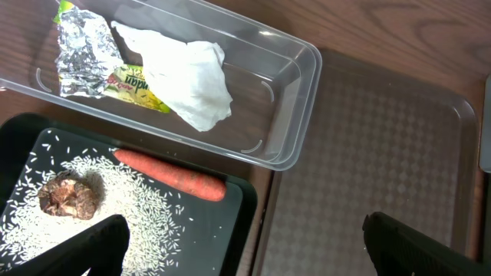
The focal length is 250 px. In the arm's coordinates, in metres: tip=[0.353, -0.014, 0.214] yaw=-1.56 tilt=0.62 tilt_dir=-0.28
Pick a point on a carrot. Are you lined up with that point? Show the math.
Carrot: pixel (198, 184)
Spot straight below the gripper: (212, 189)
Error right in the picture ≈ -0.016 m
Error up in the picture ≈ 0.005 m
Picture right, in the arm's axes = (cos(yaw), sin(yaw)) = (cos(-1.56), sin(-1.56)) = (0.011, -1.000)
Picture up, in the arm's axes = (-sin(yaw), cos(yaw)) = (1.000, 0.011)
Move = error right · picture right + error up · picture up = -0.016 · (0.011, -1.000) + 0.005 · (1.000, 0.011) = (0.005, 0.016) m
Goal = tip + move = (0.353, -0.014) + (0.005, 0.016) = (0.358, 0.002) m
Length of the move = √(0.005² + 0.016²) = 0.017 m
Lined up (within 0.02 m)? 0.017 < 0.02, so yes
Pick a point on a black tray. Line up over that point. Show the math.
Black tray: pixel (209, 257)
Spot straight below the gripper: (212, 189)
Error right in the picture ≈ -0.001 m
Error up in the picture ≈ -0.083 m
Picture right, in the arm's axes = (cos(yaw), sin(yaw)) = (cos(-1.56), sin(-1.56)) = (0.011, -1.000)
Picture up, in the arm's axes = (-sin(yaw), cos(yaw)) = (1.000, 0.011)
Move = error right · picture right + error up · picture up = -0.001 · (0.011, -1.000) + (-0.083) · (1.000, 0.011) = (-0.083, 0.000) m
Goal = tip + move = (0.353, -0.014) + (-0.083, 0.000) = (0.270, -0.014) m
Length of the move = √((-0.083)² + 0.000²) = 0.083 m
Lined up before the move (within 0.02 m)? 0.083 ≥ 0.02, so no
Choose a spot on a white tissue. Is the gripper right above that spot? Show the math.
White tissue: pixel (185, 77)
Spot straight below the gripper: (212, 189)
Error right in the picture ≈ -0.036 m
Error up in the picture ≈ 0.128 m
Picture right, in the arm's axes = (cos(yaw), sin(yaw)) = (cos(-1.56), sin(-1.56)) = (0.011, -1.000)
Picture up, in the arm's axes = (-sin(yaw), cos(yaw)) = (1.000, 0.011)
Move = error right · picture right + error up · picture up = -0.036 · (0.011, -1.000) + 0.128 · (1.000, 0.011) = (0.128, 0.037) m
Goal = tip + move = (0.353, -0.014) + (0.128, 0.037) = (0.481, 0.023) m
Length of the move = √(0.128² + 0.037²) = 0.133 m
Lined up (within 0.02 m)? 0.133 ≥ 0.02, so no
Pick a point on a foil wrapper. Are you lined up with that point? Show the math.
Foil wrapper: pixel (87, 61)
Spot straight below the gripper: (212, 189)
Error right in the picture ≈ -0.144 m
Error up in the picture ≈ 0.143 m
Picture right, in the arm's axes = (cos(yaw), sin(yaw)) = (cos(-1.56), sin(-1.56)) = (0.011, -1.000)
Picture up, in the arm's axes = (-sin(yaw), cos(yaw)) = (1.000, 0.011)
Move = error right · picture right + error up · picture up = -0.144 · (0.011, -1.000) + 0.143 · (1.000, 0.011) = (0.141, 0.146) m
Goal = tip + move = (0.353, -0.014) + (0.141, 0.146) = (0.494, 0.132) m
Length of the move = √(0.141² + 0.146²) = 0.203 m
Lined up (within 0.02 m)? 0.203 ≥ 0.02, so no
